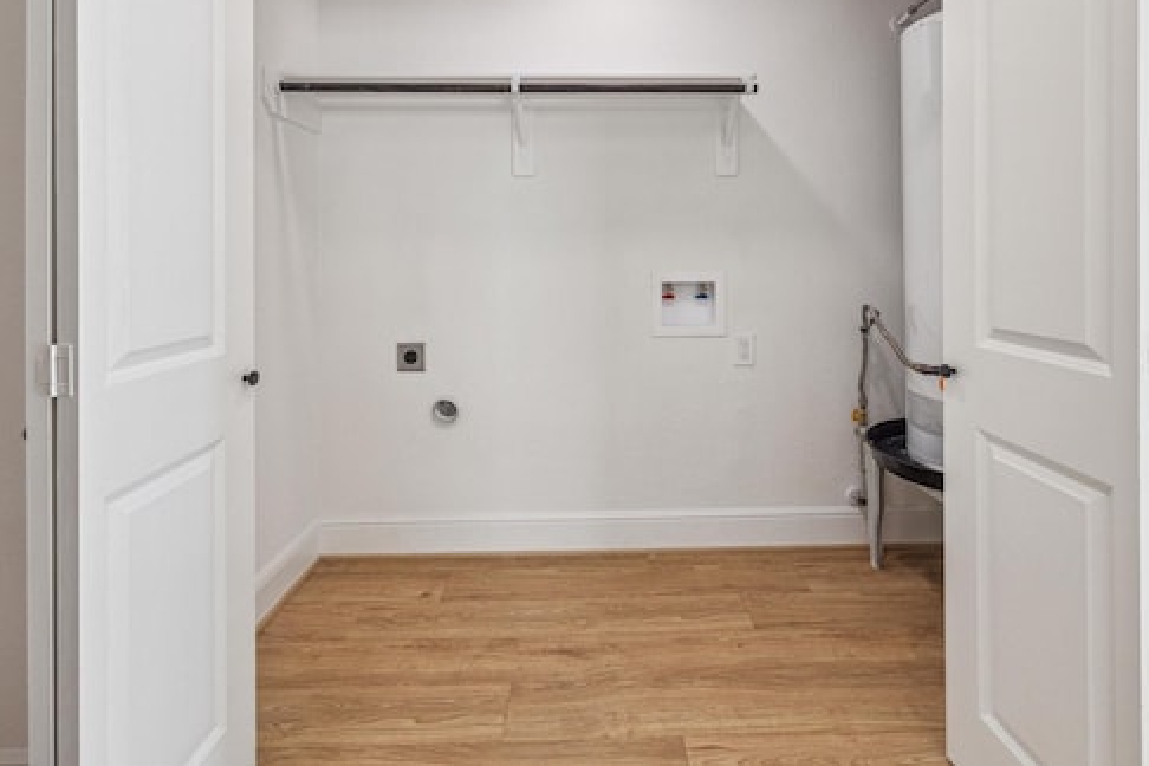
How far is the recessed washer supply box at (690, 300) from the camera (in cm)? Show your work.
Edge pixels: (654, 304), (725, 304)
Real span ~ 27.2 cm
Apparent span = 725 - 654 = 71 px
Focal length ~ 830 px
Depth = focal length * real span / apparent span = 830 * 27.2 / 71 = 318.0 cm
